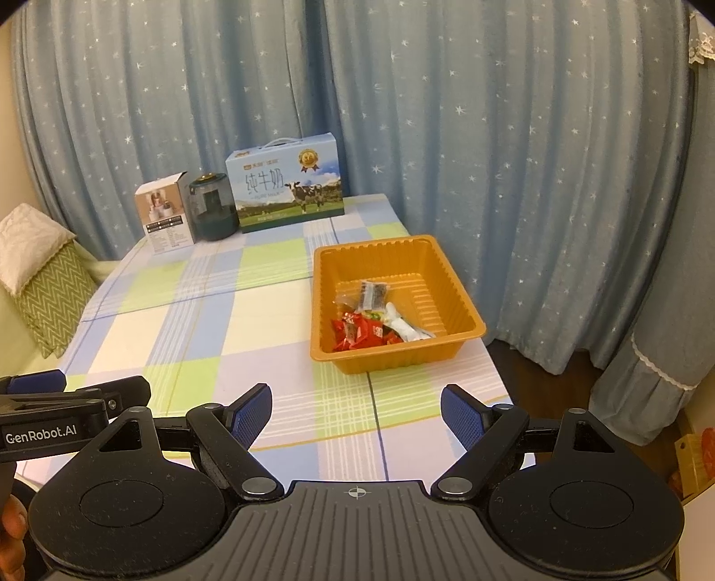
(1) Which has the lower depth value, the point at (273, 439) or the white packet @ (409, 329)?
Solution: The point at (273, 439).
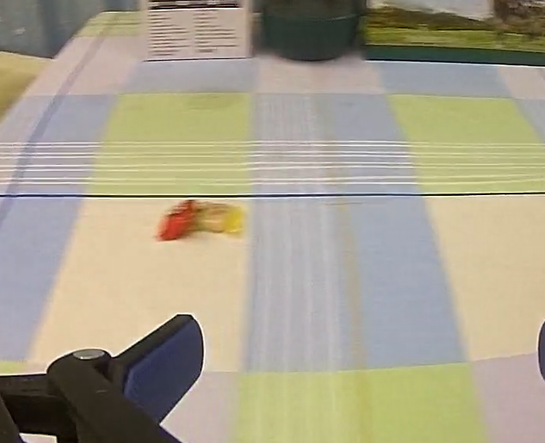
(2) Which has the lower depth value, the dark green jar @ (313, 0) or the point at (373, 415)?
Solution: The point at (373, 415).
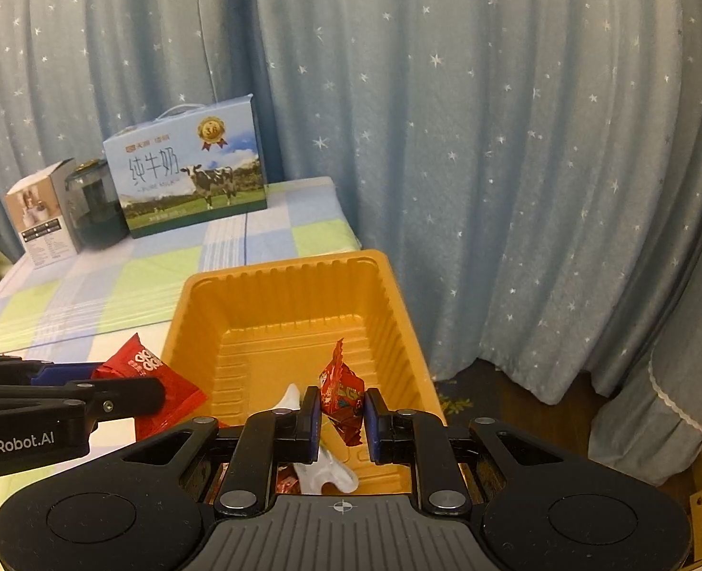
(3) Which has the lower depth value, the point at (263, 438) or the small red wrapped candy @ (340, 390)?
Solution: The point at (263, 438).
